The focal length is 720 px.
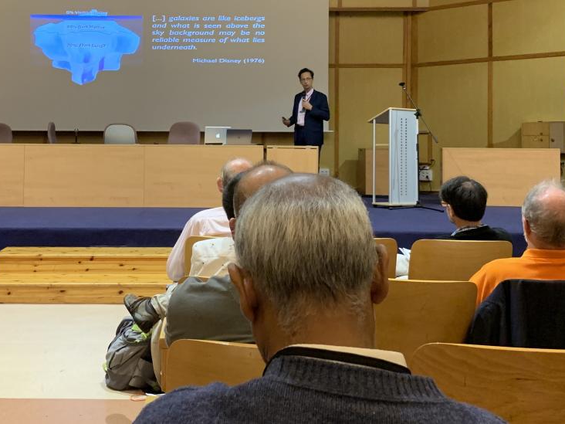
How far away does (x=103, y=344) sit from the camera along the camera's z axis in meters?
3.36

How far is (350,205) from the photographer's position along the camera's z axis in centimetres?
76

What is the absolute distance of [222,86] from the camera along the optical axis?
936 centimetres

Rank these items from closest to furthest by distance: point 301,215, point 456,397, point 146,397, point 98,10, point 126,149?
point 301,215
point 456,397
point 146,397
point 126,149
point 98,10

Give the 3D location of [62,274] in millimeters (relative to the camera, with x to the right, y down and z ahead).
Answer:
(-1407, 402, 4481)

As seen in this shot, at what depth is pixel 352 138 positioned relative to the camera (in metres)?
10.1

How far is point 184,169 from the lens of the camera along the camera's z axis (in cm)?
659

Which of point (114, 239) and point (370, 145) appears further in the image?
point (370, 145)

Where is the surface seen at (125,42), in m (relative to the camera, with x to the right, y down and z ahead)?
(-2.03, -2.20, 9.11)

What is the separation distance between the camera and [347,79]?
1008cm

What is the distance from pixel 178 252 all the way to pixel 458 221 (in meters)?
1.24

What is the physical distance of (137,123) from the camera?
925 centimetres

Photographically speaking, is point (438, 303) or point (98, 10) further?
point (98, 10)

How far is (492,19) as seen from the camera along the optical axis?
31.7 ft

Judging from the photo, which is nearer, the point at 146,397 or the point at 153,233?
the point at 146,397

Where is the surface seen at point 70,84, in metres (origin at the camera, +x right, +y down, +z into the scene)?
(-2.76, -1.67, 9.13)

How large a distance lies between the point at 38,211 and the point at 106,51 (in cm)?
373

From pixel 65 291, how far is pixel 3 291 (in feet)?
1.22

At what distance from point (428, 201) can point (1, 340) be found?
5.79m

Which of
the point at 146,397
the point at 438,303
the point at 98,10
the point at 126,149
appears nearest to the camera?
the point at 438,303

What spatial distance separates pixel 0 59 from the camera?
908cm

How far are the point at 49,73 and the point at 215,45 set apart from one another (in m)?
2.21

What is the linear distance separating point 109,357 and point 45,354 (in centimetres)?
58
